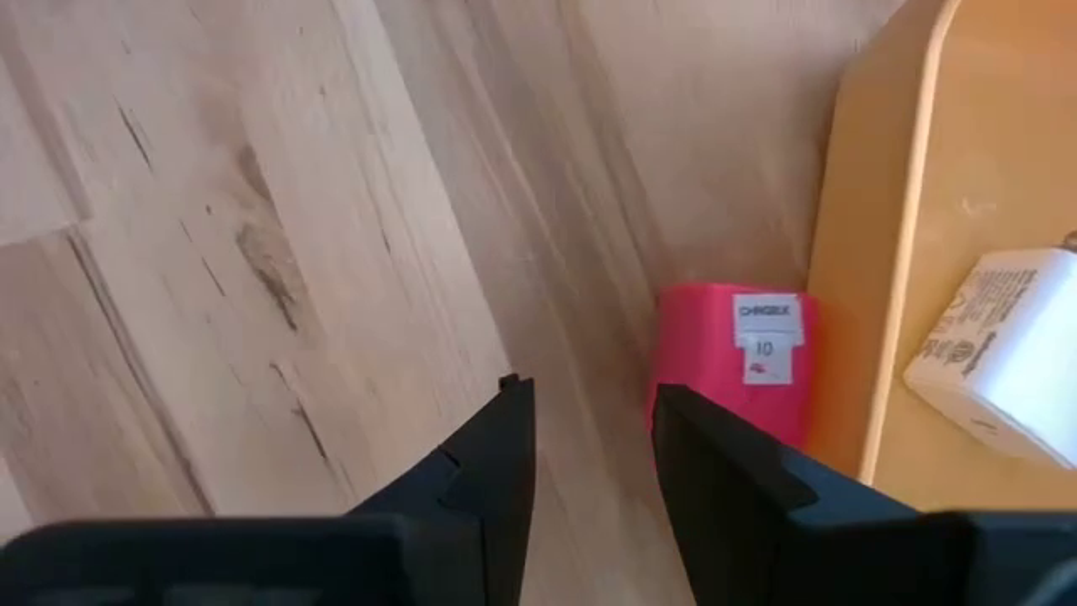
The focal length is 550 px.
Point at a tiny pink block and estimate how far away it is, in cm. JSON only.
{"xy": [736, 364], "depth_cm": 13.0}
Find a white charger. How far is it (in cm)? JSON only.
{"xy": [1010, 364], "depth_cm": 13.6}
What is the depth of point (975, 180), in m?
0.158
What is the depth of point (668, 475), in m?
0.092
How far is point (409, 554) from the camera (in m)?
0.037
